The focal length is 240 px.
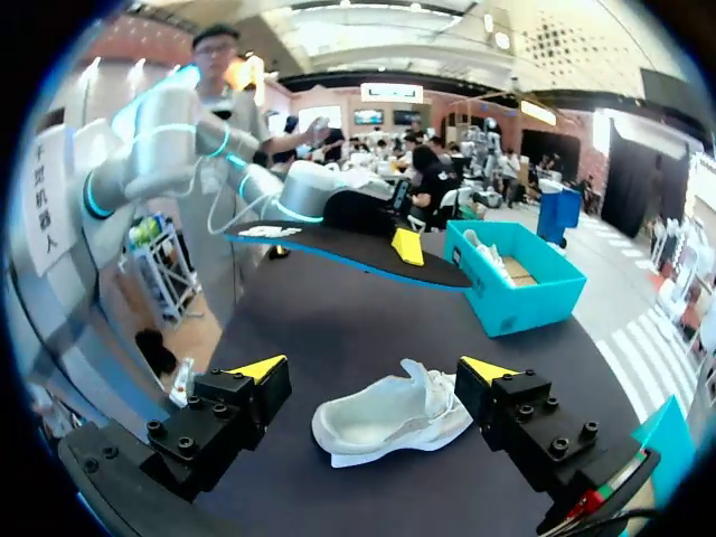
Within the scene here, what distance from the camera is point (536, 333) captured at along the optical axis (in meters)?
0.48

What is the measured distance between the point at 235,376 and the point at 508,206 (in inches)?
201.99

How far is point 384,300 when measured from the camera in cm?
61.1

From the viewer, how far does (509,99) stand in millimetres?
4692

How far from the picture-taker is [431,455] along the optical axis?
0.921 feet

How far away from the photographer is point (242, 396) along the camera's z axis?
0.06 meters

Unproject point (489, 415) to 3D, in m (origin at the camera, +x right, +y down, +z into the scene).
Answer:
(0.045, 0.054, 0.071)

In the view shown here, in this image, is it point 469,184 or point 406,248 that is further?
point 469,184

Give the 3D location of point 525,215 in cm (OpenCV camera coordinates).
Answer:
(289.6, -114.6, 373.1)

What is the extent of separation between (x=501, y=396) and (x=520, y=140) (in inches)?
291.74

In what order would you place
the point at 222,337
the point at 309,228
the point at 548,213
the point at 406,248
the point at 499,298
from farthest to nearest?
the point at 548,213 → the point at 222,337 → the point at 499,298 → the point at 309,228 → the point at 406,248

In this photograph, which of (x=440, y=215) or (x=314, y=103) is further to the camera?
(x=314, y=103)

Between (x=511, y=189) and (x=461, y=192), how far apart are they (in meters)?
3.37

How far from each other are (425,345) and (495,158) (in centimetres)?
442.7

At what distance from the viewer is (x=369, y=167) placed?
255.2 cm

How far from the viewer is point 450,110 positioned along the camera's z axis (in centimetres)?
570.1

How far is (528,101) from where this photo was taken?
12.143 feet

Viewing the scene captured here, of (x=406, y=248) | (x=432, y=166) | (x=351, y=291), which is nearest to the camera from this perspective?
(x=406, y=248)

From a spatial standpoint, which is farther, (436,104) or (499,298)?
(436,104)

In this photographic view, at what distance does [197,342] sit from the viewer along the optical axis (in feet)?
4.38

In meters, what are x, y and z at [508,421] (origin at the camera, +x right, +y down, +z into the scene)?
(0.046, 0.049, 0.059)

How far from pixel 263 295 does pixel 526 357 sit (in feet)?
2.30

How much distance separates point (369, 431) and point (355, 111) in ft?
24.97
